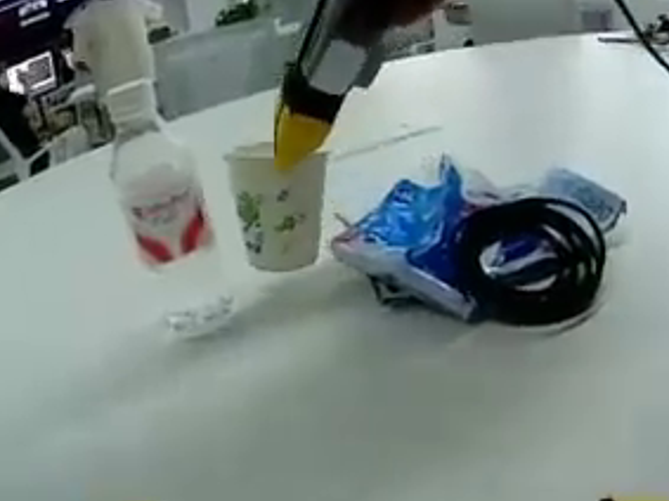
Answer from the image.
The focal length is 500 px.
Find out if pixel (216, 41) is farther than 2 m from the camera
No.
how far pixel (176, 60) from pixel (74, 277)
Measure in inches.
54.3 in.
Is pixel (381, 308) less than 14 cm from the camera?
No.
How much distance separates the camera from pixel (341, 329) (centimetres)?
32.2 cm.
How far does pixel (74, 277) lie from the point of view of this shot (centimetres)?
47.5 cm.
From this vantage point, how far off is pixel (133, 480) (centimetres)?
23.8 cm.
